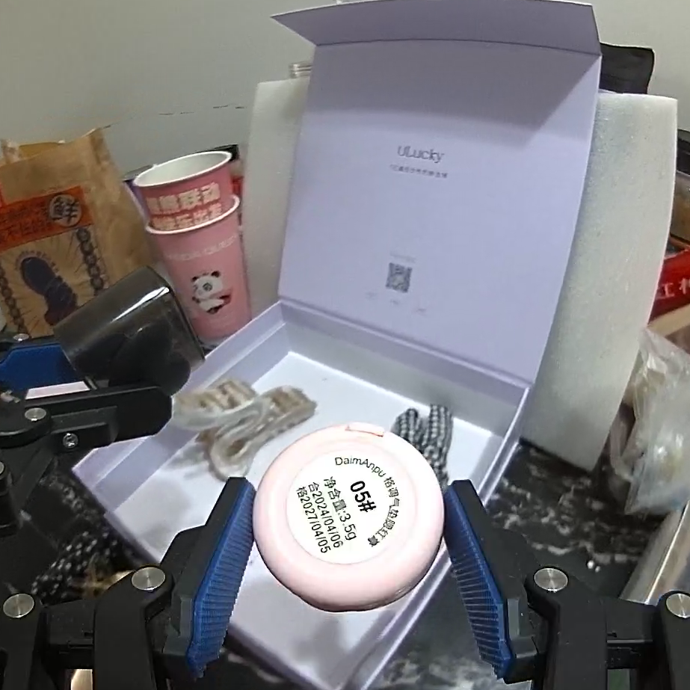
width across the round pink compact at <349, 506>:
4.6 centimetres
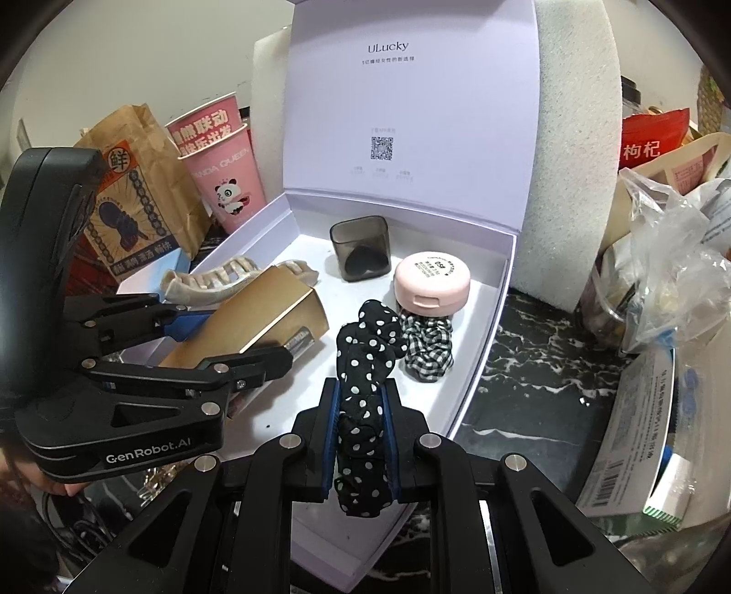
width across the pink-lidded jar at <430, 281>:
4.7 centimetres
